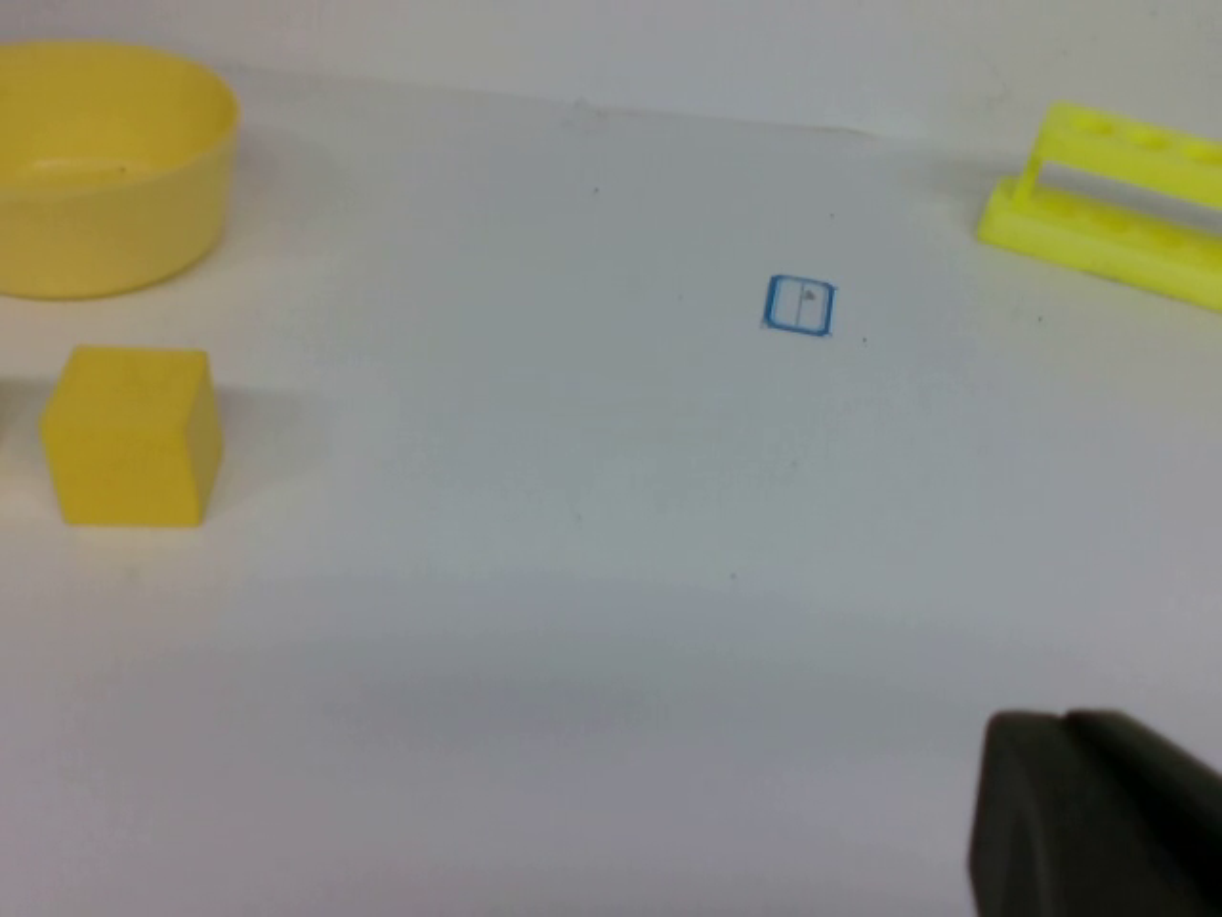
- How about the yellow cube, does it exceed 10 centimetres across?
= no
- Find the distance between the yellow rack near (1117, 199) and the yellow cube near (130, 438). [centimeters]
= 43.1
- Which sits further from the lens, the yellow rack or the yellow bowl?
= yellow rack
